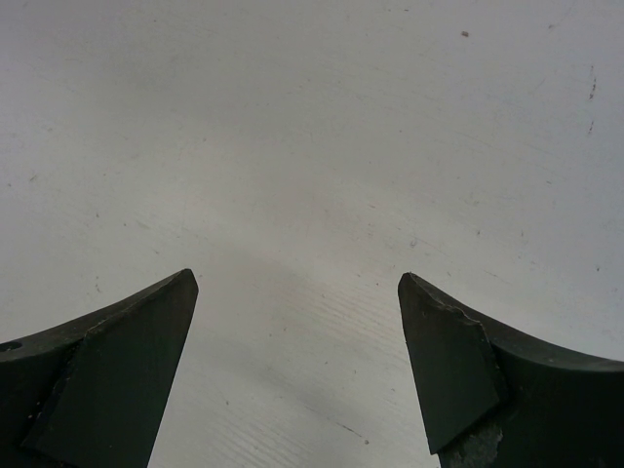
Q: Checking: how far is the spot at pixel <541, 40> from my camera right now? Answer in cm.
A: 32.0 centimetres
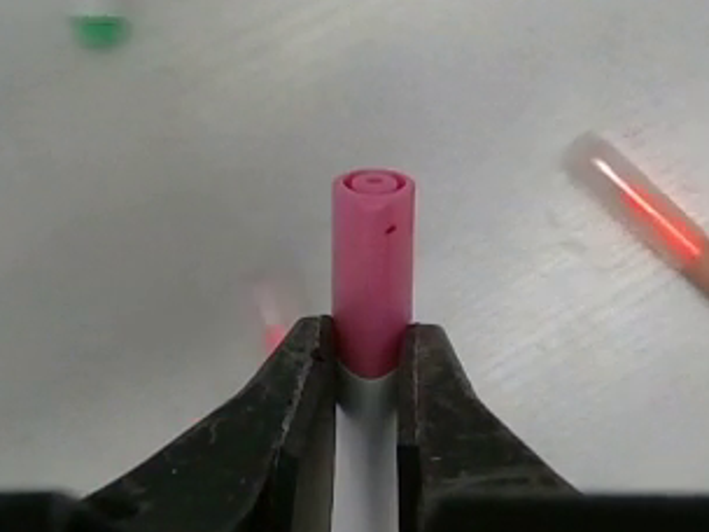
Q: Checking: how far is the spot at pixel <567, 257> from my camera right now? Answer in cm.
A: 24.1 centimetres
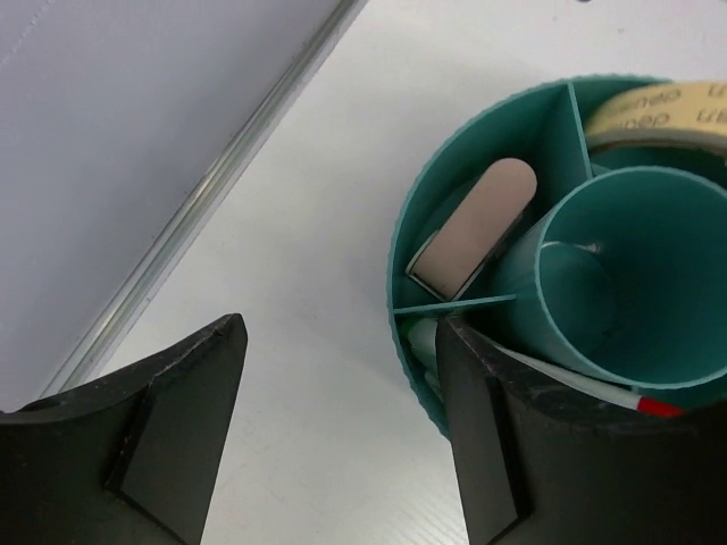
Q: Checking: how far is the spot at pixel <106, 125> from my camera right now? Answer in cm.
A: 22.5 centimetres
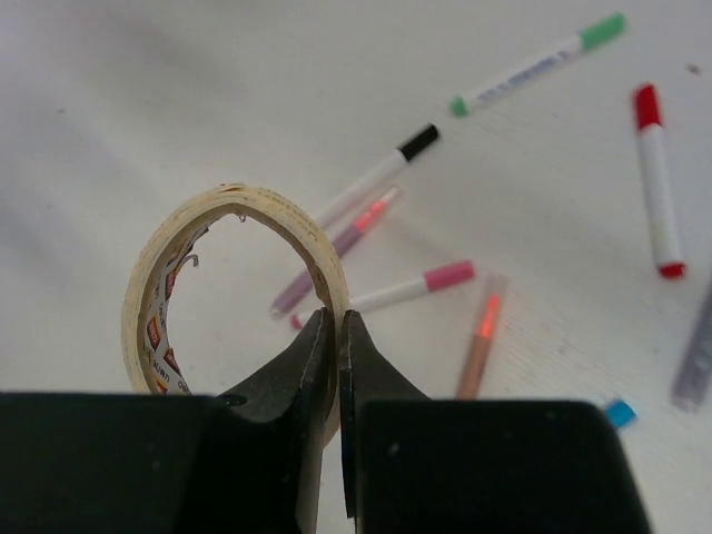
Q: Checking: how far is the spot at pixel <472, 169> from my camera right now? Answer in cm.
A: 29.2 centimetres
